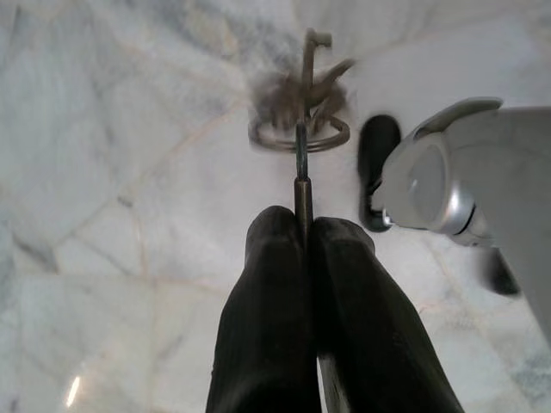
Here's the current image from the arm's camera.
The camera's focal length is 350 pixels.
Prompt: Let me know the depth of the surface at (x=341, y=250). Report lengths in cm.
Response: roughly 7.2 cm

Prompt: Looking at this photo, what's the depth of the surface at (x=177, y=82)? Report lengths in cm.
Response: roughly 61.6 cm

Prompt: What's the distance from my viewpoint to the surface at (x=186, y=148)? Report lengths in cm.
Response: roughly 63.9 cm

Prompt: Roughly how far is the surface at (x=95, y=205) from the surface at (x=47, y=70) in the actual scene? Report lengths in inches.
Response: roughly 10.5 in

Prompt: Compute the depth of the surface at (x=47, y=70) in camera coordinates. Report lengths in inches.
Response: roughly 25.5 in

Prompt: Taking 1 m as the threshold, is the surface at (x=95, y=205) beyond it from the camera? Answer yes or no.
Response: no

